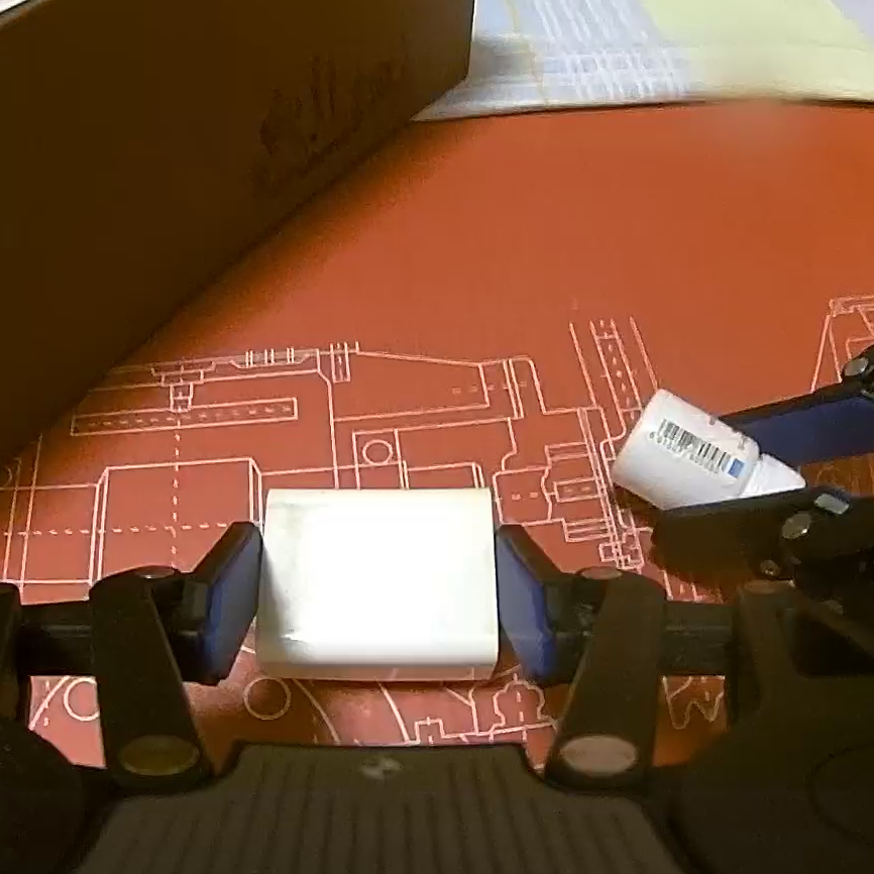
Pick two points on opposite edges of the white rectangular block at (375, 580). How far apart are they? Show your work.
Physical span ≈ 4.1 cm
Endpoints: (375, 489), (375, 681)
Span in pixels = 681 - 489 = 192 px
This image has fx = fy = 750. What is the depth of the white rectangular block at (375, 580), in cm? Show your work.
Depth = focal length * physical span / span in pixels = 750 * 4.1 / 192 = 16.0 cm
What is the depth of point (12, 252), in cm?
16.9
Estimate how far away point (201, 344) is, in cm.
23.3
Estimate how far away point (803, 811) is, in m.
0.047
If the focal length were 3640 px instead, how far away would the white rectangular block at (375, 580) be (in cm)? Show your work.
Depth = focal length * physical span / span in pixels = 3640 * 4.1 / 192 = 77.7 cm
